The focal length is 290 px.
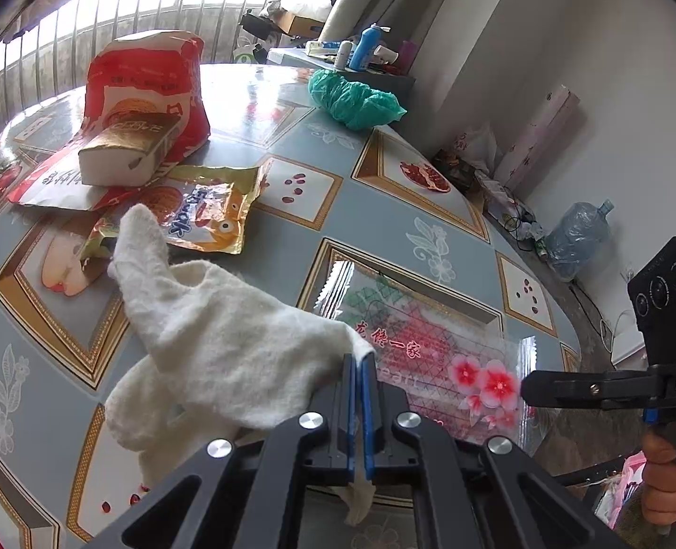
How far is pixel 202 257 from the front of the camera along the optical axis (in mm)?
140

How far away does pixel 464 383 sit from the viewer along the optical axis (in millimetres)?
137

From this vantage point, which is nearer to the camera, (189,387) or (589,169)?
(189,387)

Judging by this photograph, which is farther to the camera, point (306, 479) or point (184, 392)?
point (184, 392)

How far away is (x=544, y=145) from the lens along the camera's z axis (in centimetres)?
114.2

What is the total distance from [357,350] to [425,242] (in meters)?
0.115

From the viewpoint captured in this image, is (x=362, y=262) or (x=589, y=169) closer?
(x=362, y=262)

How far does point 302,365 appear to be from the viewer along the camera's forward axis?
0.343ft

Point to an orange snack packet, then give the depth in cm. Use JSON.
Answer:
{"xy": [202, 213], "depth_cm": 14.9}

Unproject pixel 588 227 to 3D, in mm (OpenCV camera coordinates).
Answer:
(1169, -254, 987)

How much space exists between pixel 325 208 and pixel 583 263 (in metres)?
1.531

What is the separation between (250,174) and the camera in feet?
0.578

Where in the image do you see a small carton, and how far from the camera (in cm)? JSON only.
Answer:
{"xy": [127, 154], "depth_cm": 12.7}

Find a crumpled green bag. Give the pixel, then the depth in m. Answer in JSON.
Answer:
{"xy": [353, 95], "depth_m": 0.263}

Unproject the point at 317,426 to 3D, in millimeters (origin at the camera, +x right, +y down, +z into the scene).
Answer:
(-6, 41, 71)

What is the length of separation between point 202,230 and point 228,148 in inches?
4.06

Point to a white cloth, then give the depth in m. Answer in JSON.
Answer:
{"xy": [221, 336], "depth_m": 0.101}

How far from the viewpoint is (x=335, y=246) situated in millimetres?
172

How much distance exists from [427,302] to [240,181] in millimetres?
136

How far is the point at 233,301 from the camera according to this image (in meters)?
0.109

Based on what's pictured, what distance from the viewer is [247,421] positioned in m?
0.090

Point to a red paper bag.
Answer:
(146,86)
